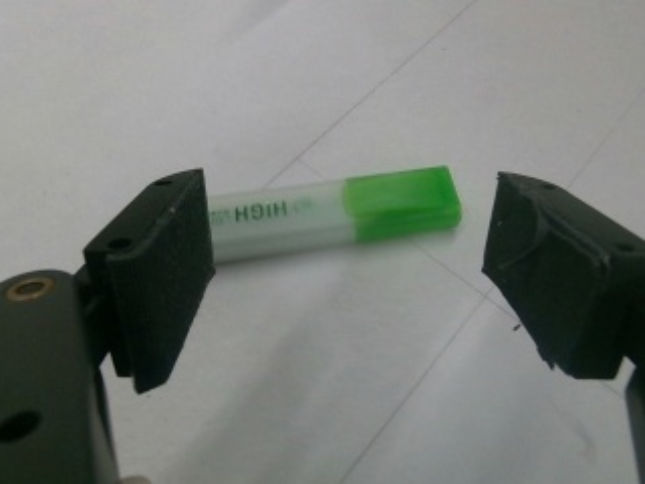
Does the spot at [218, 418] or the spot at [25, 317] sit farther from the camera?
(A) the spot at [218, 418] (B) the spot at [25, 317]
A
If you stretched a string from the spot at [25, 317] straight to the spot at [623, 188], how long would it be?
(A) 199 millimeters (B) 396 millimeters
A
I need to know if the spot at [448, 214] is closer than 300 millimeters to the camera.
(A) No (B) Yes
B
